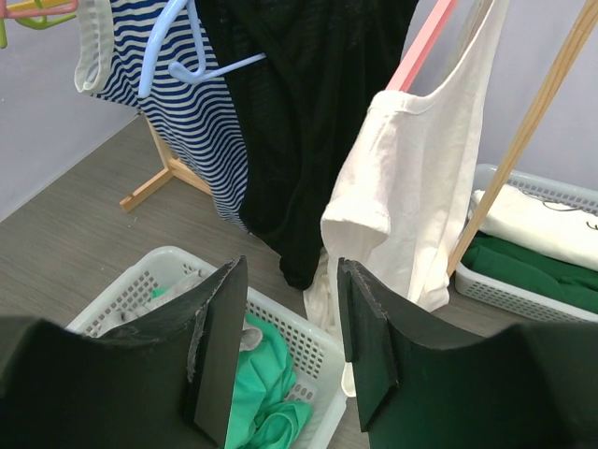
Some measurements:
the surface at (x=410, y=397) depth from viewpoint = 0.062 m
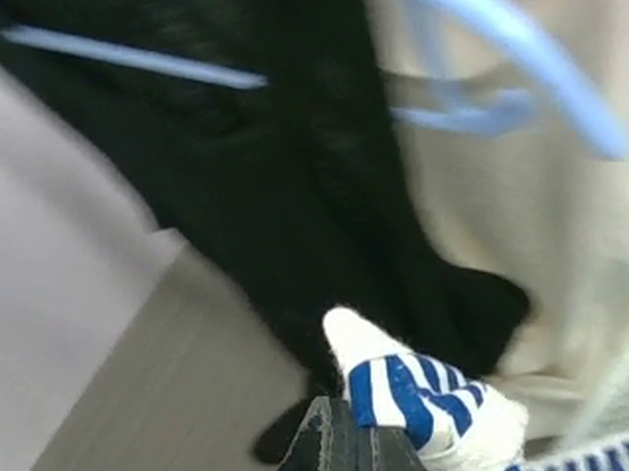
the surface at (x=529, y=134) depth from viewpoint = 0.359 m
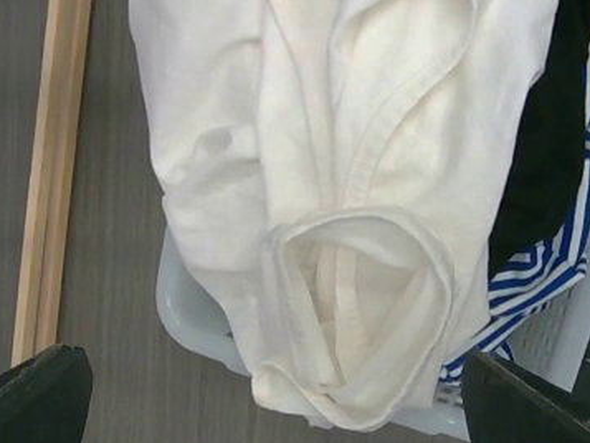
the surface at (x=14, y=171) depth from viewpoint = 0.617 m
